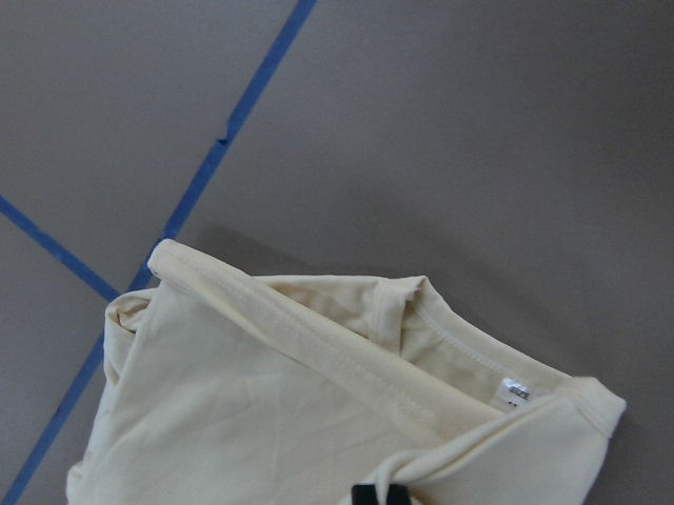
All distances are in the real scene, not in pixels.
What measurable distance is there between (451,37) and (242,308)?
190mm

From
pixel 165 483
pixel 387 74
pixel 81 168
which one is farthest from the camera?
pixel 81 168

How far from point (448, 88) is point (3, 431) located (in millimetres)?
381

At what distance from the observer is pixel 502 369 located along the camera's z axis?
257 millimetres

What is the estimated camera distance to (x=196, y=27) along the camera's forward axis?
0.986ft

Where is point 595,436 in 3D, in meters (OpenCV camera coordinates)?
(0.104, 0.075, 0.196)

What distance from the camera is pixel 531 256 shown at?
0.839 ft

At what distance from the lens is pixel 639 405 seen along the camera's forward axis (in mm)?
244

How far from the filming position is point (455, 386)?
10.37 inches

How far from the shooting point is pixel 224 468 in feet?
0.960

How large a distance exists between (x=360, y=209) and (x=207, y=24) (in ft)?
0.490

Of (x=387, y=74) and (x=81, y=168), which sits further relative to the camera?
(x=81, y=168)

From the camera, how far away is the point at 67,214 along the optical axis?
0.330 m

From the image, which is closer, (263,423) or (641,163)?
(641,163)

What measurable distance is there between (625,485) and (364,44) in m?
0.271

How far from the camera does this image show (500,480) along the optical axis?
181 millimetres

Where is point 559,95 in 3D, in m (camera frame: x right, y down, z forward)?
(0.114, -0.080, 0.250)

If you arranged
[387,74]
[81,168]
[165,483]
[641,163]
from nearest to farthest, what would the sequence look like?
[641,163] < [387,74] < [165,483] < [81,168]

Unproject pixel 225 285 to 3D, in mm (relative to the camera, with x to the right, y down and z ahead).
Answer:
(-65, 20, 284)

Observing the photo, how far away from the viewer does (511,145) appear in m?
0.257

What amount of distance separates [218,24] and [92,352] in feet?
0.752

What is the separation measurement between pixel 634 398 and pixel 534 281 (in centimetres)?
7.5

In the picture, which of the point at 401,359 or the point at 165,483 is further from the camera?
the point at 165,483
